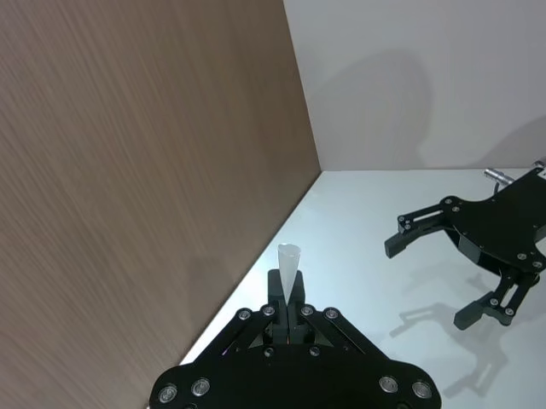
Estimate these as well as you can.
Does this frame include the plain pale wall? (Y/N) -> Y.
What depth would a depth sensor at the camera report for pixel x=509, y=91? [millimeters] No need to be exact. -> 592
